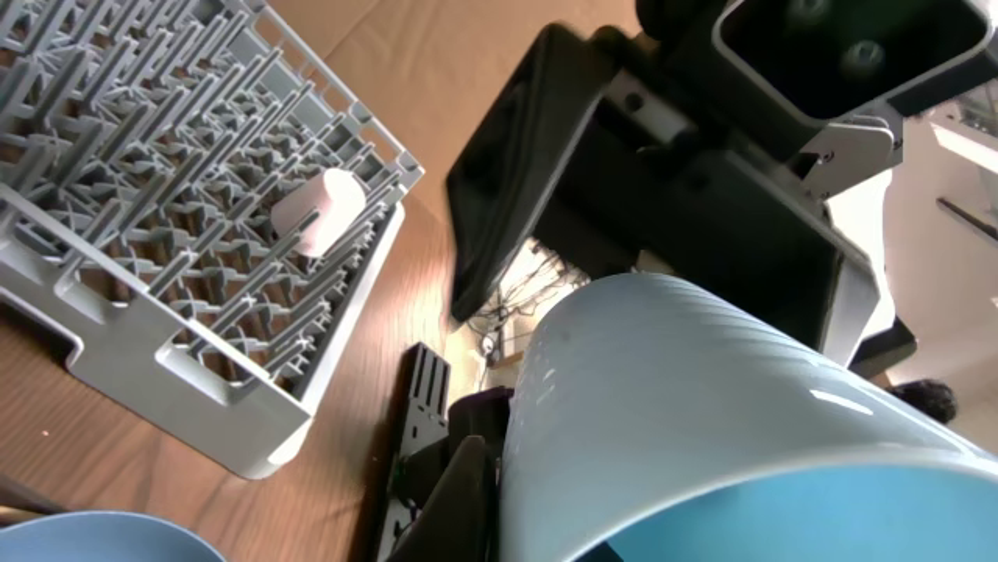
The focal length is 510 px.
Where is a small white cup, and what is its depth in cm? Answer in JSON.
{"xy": [331, 194], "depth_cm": 53.4}
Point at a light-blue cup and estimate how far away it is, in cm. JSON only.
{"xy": [81, 536], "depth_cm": 27.9}
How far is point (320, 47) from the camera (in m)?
0.76
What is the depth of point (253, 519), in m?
0.40
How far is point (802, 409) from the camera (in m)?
0.05
